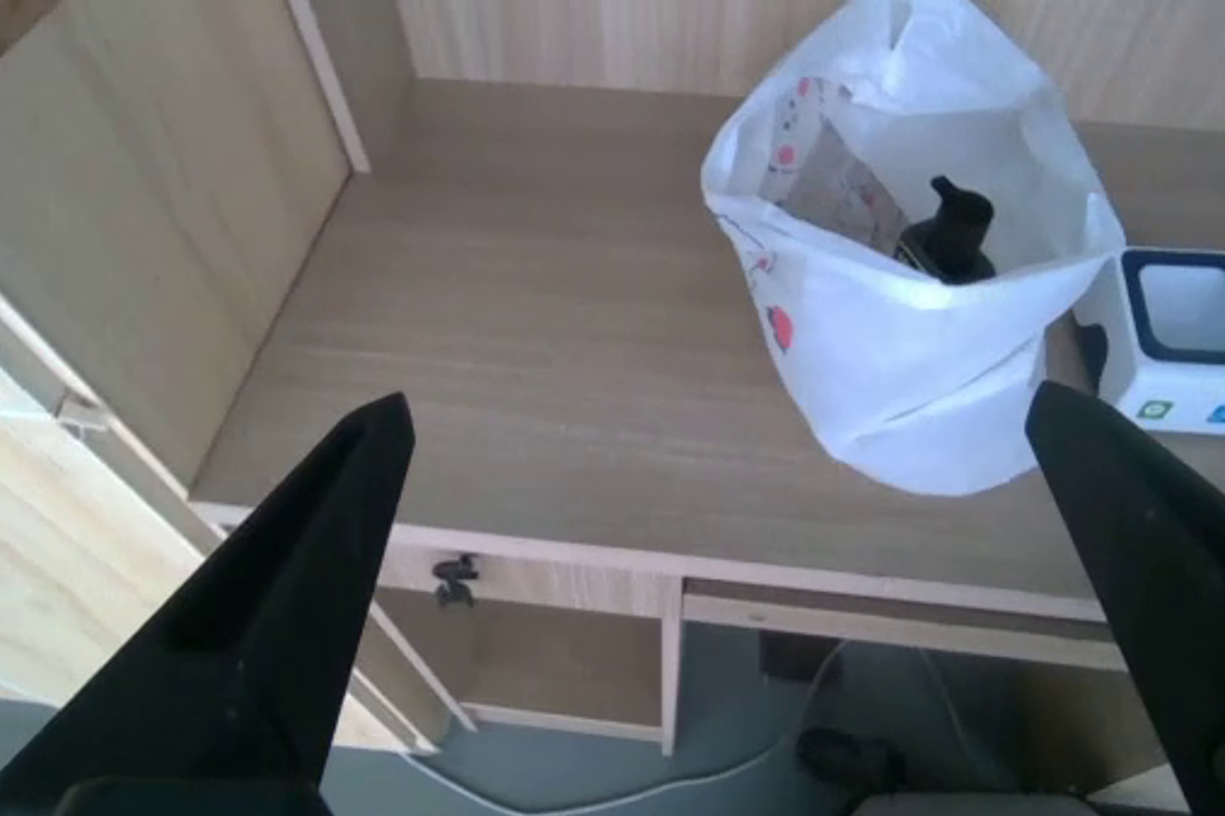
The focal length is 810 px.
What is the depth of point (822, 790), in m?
1.049
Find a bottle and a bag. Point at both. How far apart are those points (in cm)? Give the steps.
Bottle: at (941, 242), depth ~ 47.2 cm
Bag: at (902, 100), depth ~ 60.9 cm
Gap across the image ~ 14.8 cm
Depth gap = 60.9 - 47.2 = 13.7 cm
Distance = sqrt(gap across the image**2 + depth gap**2) = sqrt(14.8**2 + 13.7**2) = 20.2 cm
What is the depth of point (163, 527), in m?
0.505
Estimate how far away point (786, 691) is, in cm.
112.0
